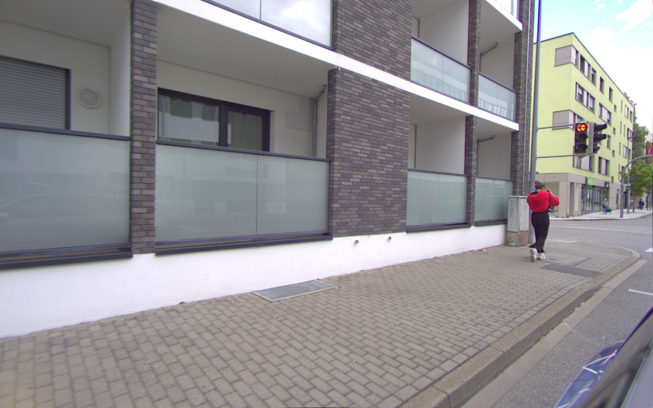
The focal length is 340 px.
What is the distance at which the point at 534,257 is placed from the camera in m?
7.38

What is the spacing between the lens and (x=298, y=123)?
7.07 metres

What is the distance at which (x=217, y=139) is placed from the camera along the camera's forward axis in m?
6.26

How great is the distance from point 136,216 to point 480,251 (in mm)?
7494

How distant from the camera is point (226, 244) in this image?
14.1 ft

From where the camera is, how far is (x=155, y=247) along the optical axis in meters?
3.90

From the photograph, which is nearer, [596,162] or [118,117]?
[118,117]

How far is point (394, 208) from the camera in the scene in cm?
646

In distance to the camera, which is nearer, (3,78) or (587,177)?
(3,78)

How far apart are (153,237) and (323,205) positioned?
2570mm

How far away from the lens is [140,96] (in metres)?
3.65

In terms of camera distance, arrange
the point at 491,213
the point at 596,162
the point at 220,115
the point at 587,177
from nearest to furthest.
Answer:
1. the point at 220,115
2. the point at 491,213
3. the point at 587,177
4. the point at 596,162

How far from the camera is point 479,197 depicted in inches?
349

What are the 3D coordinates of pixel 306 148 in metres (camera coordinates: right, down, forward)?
(-0.34, -1.06, 7.27)

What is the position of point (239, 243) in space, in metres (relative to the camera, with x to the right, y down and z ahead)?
(-1.07, 0.54, 4.34)

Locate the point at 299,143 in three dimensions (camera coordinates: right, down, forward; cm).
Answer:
(-49, -115, 715)

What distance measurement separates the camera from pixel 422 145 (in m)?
9.57

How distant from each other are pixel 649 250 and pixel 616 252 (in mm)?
2491

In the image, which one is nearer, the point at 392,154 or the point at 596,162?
the point at 392,154

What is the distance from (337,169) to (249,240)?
1823mm

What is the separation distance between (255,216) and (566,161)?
3501cm

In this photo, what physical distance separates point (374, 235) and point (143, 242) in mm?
3779

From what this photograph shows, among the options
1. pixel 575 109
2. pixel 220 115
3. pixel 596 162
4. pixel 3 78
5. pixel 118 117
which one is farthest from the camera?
pixel 596 162
